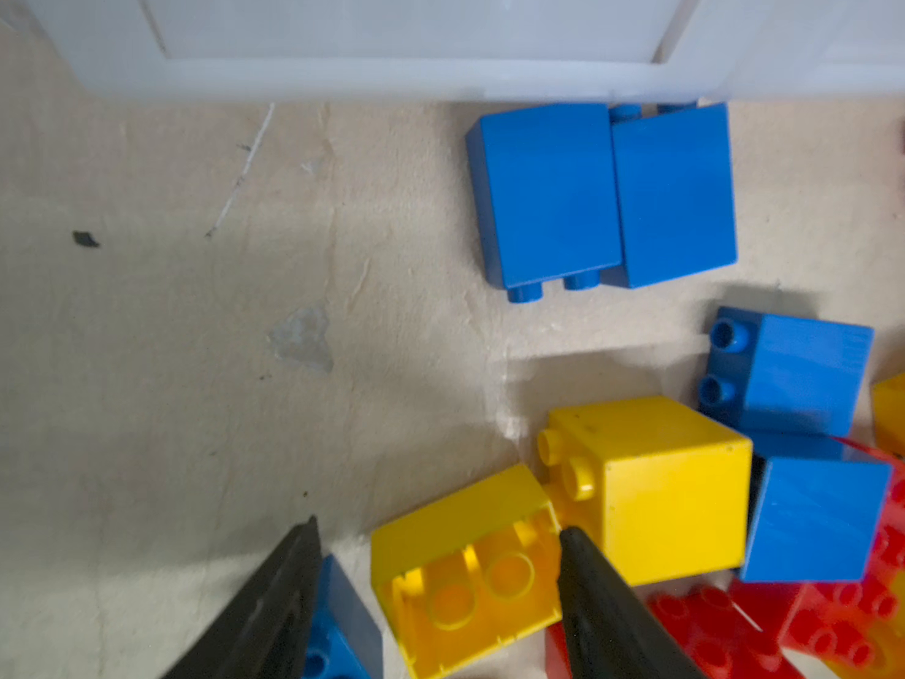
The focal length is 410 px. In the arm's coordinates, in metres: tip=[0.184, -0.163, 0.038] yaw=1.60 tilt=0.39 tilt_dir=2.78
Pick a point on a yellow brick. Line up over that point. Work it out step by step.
Yellow brick: pixel (464, 573)
Going straight down, the gripper lands at: (431, 523)
Offset right in the picture ≈ 0.008 m
Offset up in the picture ≈ -0.010 m
Picture right, in the arm's axes = (cos(yaw), sin(yaw)) = (cos(1.60), sin(1.60)) = (-0.029, 1.000)
Picture up, in the arm's axes = (-sin(yaw), cos(yaw)) = (-1.000, -0.029)
Move = offset right · picture right + offset up · picture up = 0.008 · (-0.029, 1.000) + (-0.010) · (-1.000, -0.029) = (0.010, 0.008) m
Goal = tip + move = (0.184, -0.163) + (0.010, 0.008) = (0.194, -0.155) m
Length of the move = √(0.010² + 0.008²) = 0.013 m
Lined up before the move (within 0.02 m)? 0.013 < 0.02, so yes
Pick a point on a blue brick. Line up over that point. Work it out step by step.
Blue brick: pixel (346, 624)
Going straight down, the gripper lands at: (431, 523)
Offset right in the picture ≈ -0.023 m
Offset up in the picture ≈ -0.025 m
Picture right, in the arm's axes = (cos(yaw), sin(yaw)) = (cos(1.60), sin(1.60)) = (-0.029, 1.000)
Picture up, in the arm's axes = (-sin(yaw), cos(yaw)) = (-1.000, -0.029)
Move = offset right · picture right + offset up · picture up = -0.023 · (-0.029, 1.000) + (-0.025) · (-1.000, -0.029) = (0.026, -0.022) m
Goal = tip + move = (0.184, -0.163) + (0.026, -0.022) = (0.210, -0.185) m
Length of the move = √(0.026² + (-0.022)²) = 0.034 m
Lined up before the move (within 0.02 m)? 0.034 ≥ 0.02, so no
